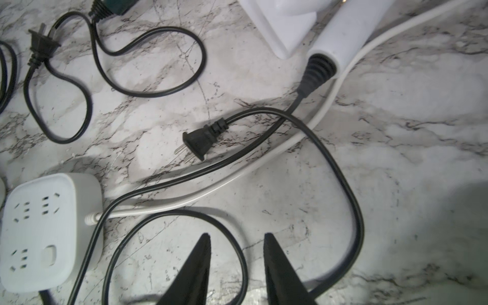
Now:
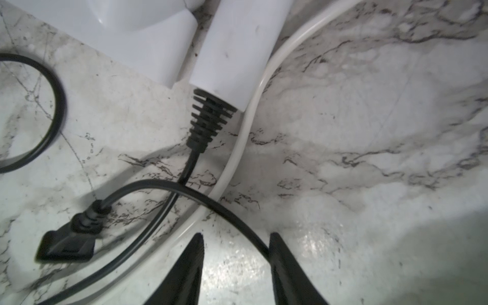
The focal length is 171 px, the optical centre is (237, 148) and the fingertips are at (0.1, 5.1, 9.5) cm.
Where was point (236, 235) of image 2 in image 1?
[312, 167]
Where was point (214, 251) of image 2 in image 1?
[293, 176]
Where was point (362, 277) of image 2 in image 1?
[417, 217]
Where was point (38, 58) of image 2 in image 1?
[195, 34]
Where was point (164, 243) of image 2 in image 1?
[254, 163]
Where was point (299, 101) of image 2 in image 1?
[375, 80]
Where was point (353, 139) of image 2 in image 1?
[416, 110]
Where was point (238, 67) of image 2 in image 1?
[349, 43]
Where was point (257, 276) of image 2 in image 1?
[326, 201]
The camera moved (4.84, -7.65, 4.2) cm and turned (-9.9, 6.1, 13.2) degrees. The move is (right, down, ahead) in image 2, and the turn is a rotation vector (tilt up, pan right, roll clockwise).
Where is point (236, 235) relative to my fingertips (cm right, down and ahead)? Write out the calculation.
Same point in image 1: (312, 167)
Lens distortion: small
With the camera's turn undone = (312, 167) rotated by (9.9, -6.1, -13.2) degrees = (290, 122)
Disparity in y = 122 - 235 = -113 px
Pixels from centre = 122 - 148 = -26 px
Depth = (focal length * move down - pixels from centre * move ahead) / disparity = (171 * (-7.65) - (-26) * 4.2) / (-113) = (-1308.15 - (-109.2)) / (-113) = -1198.95 / (-113) = 10.6 cm
Right of the camera ≈ -0.1 cm
Down from the camera ≈ 5.1 cm
Offset = (right, down, depth) - fingertips = (-0.1, 5.1, 10.6) - (0.1, 5.1, 9.5) = (-0.2, 0.0, 1.1) cm
Would closing now pinch that exact spot? maybe
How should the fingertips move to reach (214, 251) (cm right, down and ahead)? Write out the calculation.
Same point in image 1: (293, 176)
Lens distortion: small
With the camera's turn undone = (293, 176) rotated by (9.9, -6.1, -13.2) degrees = (275, 135)
Disparity in y = 135 - 251 = -116 px
Pixels from centre = 135 - 148 = -13 px
Depth = (focal length * move down - pixels from centre * move ahead) / disparity = (171 * (-7.65) - (-13) * 4.2) / (-116) = (-1308.15 - (-54.6)) / (-116) = -1253.55 / (-116) = 10.8 cm
Right of the camera ≈ -1.5 cm
Down from the camera ≈ 6.0 cm
Offset = (right, down, depth) - fingertips = (-1.5, 6.0, 10.8) - (0.1, 5.1, 9.5) = (-1.6, 0.9, 1.3) cm
Would closing now pinch that exact spot? maybe
